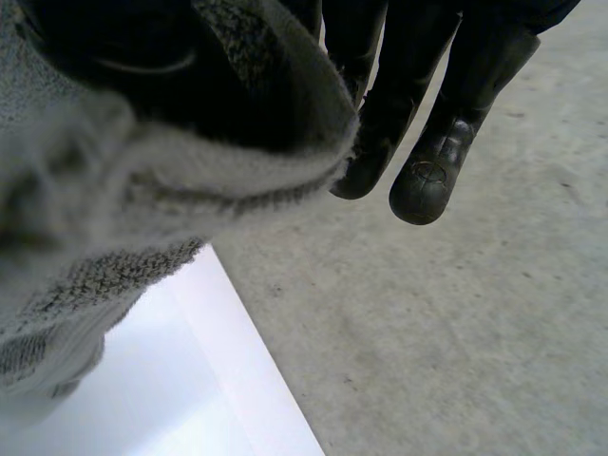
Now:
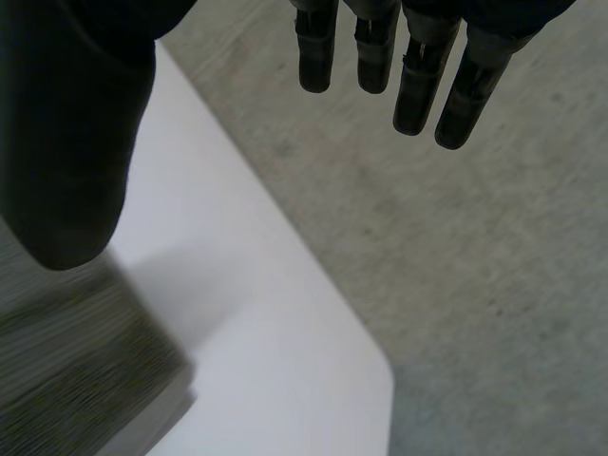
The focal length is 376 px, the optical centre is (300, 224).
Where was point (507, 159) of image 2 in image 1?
[483, 326]
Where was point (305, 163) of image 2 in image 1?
[293, 306]
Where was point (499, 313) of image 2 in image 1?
out of view
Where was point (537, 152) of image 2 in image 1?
[510, 323]
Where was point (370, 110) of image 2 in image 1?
[355, 265]
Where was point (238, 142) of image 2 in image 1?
[234, 279]
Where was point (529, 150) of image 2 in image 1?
[503, 321]
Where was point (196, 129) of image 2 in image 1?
[194, 270]
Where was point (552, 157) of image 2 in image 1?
[525, 330]
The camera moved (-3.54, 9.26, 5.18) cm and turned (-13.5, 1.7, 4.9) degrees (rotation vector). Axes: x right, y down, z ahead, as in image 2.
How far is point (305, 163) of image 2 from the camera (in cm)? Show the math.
In image 1: (293, 306)
Lens distortion: small
Corrected for the turn = (293, 306) rotated by (13.5, -1.7, -4.9) degrees = (285, 217)
Parallax in y = 217 - 163 = 54 px
Pixels from centre = 217 - 224 = -7 px
Depth = (focal length × move down - pixels from centre × move ahead) / parallax = (376 × 9.26 - (-7) × 5.18) / 54 = (3481.76 - (-36.26)) / 54 = 3518.02 / 54 = 65.1 cm
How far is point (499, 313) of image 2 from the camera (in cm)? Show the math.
In image 1: out of view, so can't triangulate
Depth by eye ≈ 60.8 cm
